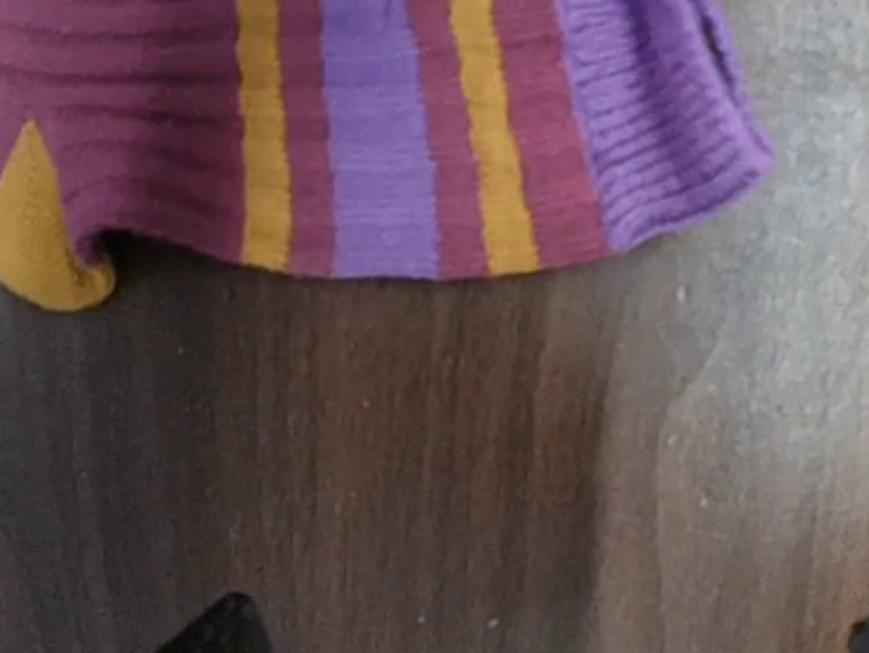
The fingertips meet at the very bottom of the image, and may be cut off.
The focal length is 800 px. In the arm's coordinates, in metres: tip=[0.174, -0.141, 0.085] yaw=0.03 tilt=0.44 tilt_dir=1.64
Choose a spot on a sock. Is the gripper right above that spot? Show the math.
Sock: at (468, 81)
Going straight down, the gripper lands at: (570, 477)
Offset right in the image ≈ -0.022 m
Offset up in the image ≈ 0.086 m
Image right, in the arm's axes = (cos(yaw), sin(yaw)) = (cos(0.03), sin(0.03)) = (1.000, 0.030)
Image up, in the arm's axes = (-sin(yaw), cos(yaw)) = (-0.030, 1.000)
Move = offset right × image right + offset up × image up = -0.022 × (1.000, 0.030) + 0.086 × (-0.030, 1.000) = (-0.025, 0.085) m
Target = tip + move = (0.174, -0.141) + (-0.025, 0.085) = (0.149, -0.056) m
Distance to move = √((-0.025)² + 0.085²) = 0.089 m
Lined up (within 0.02 m)? 0.089 ≥ 0.02, so no
